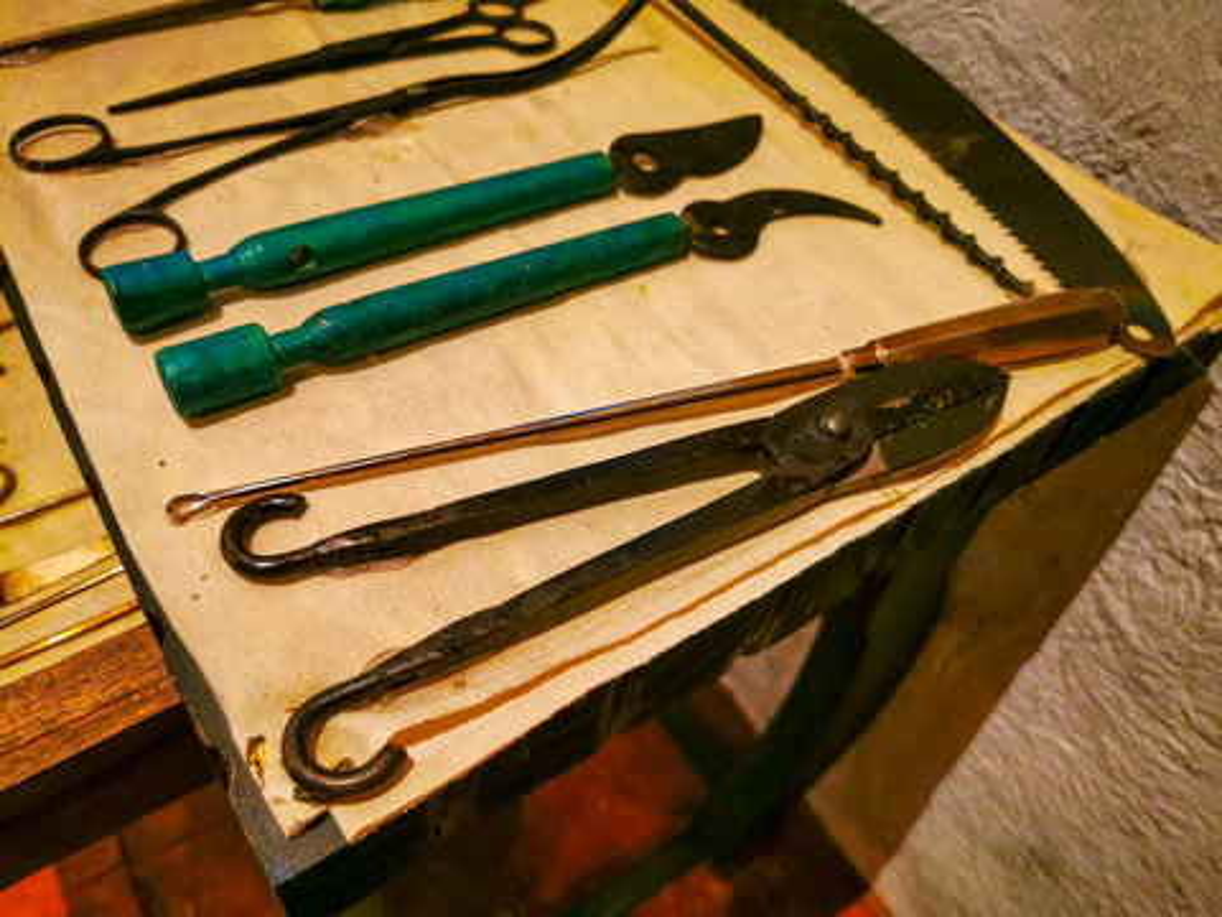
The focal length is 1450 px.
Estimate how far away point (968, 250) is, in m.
0.66
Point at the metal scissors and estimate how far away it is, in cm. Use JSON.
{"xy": [780, 490], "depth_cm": 53.5}
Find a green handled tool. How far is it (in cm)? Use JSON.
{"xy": [472, 299], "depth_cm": 59.2}
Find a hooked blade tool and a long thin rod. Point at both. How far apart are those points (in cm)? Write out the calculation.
Hooked blade tool: pixel (938, 337), depth ≈ 59.2 cm
Long thin rod: pixel (502, 434), depth ≈ 55.6 cm
Gap across the image ≈ 17.9 cm
Depth gap = 59.2 − 55.6 = 3.6 cm
Total distance = √(gap across the image² + depth gap²) = √(17.9² + 3.6²) = 18.3 cm
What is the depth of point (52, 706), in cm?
49.6
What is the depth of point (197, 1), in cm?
73.5
